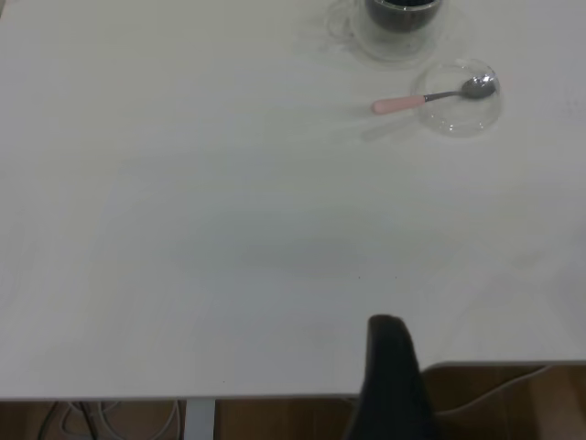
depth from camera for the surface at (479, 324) Roughly 47.5 centimetres.
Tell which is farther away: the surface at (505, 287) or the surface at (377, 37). The surface at (377, 37).
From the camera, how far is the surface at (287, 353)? Roughly 46.4 centimetres.
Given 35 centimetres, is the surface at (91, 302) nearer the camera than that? No.
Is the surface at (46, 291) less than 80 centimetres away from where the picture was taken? Yes.
